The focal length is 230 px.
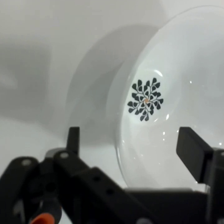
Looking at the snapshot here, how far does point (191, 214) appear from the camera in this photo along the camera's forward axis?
0.285 feet

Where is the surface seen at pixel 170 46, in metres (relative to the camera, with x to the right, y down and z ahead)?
(0.046, -0.052, 0.189)

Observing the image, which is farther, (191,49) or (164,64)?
(164,64)

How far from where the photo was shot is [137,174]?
18.3 cm

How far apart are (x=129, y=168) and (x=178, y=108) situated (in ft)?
0.35

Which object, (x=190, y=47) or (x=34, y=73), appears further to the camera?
(x=190, y=47)

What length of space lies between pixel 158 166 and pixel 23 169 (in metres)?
0.15

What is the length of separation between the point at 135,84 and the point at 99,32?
0.195 ft

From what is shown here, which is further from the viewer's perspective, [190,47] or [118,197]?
[190,47]

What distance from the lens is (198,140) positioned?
0.14 meters

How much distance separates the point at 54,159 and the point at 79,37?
3.99 inches

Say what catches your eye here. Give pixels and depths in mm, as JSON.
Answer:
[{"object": "bowl", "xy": [212, 78], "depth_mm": 224}]

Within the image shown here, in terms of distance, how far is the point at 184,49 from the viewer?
197 mm

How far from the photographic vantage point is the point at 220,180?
97mm

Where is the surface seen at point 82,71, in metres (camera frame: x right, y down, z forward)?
(-0.024, -0.033, 0.182)

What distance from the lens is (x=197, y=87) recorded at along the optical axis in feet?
0.78

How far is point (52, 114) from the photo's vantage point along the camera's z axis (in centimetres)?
17.7

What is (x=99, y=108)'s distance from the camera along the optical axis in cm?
20.0
